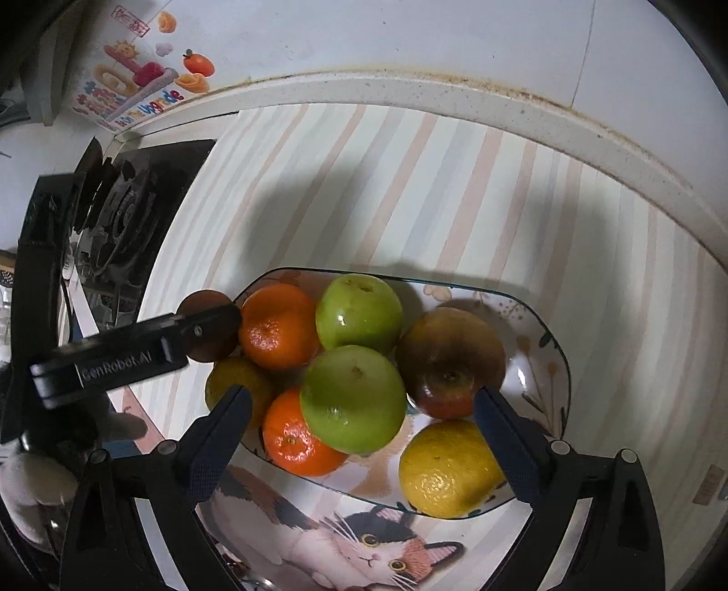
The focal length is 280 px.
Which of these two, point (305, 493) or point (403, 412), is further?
point (305, 493)

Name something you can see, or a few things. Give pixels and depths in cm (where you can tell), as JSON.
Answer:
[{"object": "yellow-green fruit", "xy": [230, 379]}, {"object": "lemon", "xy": [448, 468], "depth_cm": 11.7}, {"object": "cat-print mat", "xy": [360, 541], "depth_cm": 18.5}, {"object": "plate", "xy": [553, 359], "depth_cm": 14.4}, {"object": "reddish apple", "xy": [451, 362], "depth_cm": 13.0}]

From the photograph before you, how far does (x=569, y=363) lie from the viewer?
0.529 feet

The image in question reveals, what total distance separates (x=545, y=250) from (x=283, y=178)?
0.255 m

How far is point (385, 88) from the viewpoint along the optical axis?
0.212 metres

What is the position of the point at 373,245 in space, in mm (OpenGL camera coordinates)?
(9, 51, -221)

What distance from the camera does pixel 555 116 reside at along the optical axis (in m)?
0.146

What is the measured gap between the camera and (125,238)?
1.067 ft

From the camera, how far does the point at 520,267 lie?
18.3 cm

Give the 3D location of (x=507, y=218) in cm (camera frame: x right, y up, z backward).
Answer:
(11.2, 7.0, -19.0)

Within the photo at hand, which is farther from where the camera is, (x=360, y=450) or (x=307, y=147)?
(x=307, y=147)

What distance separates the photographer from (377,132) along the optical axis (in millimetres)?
237

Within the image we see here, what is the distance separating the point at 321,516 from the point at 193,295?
21.5 cm

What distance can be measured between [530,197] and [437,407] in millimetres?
178

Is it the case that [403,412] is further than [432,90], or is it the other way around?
[432,90]

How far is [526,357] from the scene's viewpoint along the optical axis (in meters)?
0.159

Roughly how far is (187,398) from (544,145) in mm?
455

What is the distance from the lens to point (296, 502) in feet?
0.684
